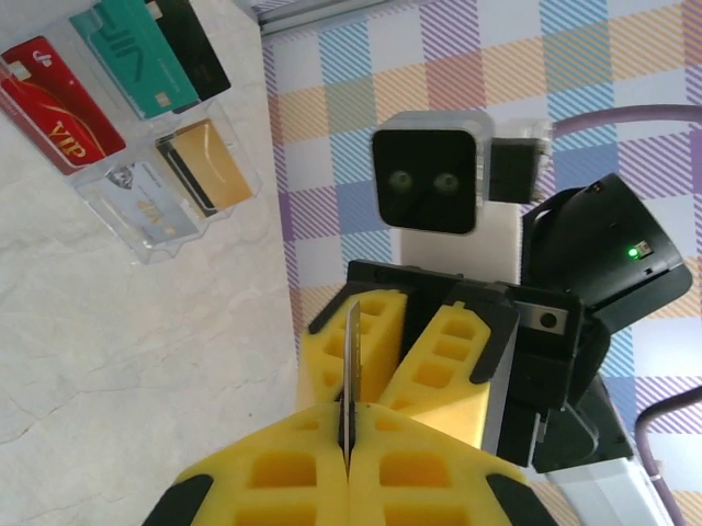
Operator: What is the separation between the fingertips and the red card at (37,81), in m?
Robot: Around 0.331 meters to the red card at (37,81).
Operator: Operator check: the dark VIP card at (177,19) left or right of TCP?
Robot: left
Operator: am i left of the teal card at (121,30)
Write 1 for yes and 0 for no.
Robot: 0
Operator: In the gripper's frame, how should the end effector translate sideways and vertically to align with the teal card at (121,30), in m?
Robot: Move the gripper 0.163 meters to the left and 0.090 meters up.
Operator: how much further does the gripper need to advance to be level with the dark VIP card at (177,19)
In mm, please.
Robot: Still 305 millimeters.
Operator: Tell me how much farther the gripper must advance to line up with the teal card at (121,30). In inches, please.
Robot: 11.3 inches along the approach axis.
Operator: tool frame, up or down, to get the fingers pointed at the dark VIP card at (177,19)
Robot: The gripper should go up.
